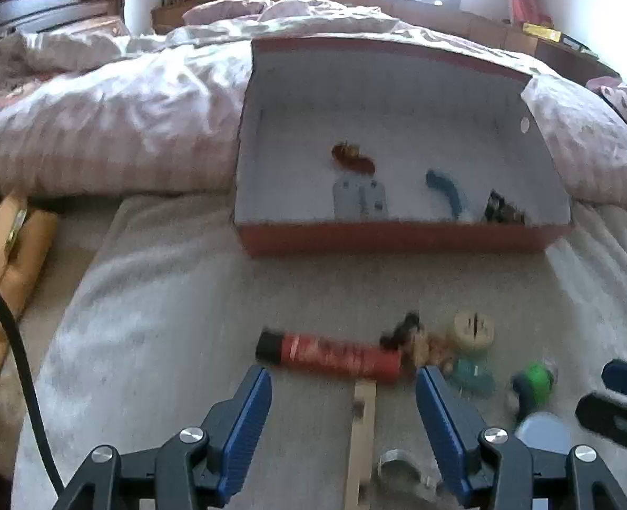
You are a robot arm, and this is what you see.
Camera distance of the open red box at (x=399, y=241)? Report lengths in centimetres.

22.8 cm.

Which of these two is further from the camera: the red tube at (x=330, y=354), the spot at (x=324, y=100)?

The spot at (x=324, y=100).

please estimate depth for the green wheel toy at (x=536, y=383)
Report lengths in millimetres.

Depth: 145 mm.

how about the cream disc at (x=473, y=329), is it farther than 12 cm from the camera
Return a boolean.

True

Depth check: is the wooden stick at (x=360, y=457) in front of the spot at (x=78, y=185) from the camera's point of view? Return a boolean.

True

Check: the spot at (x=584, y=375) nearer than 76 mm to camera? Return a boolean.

False

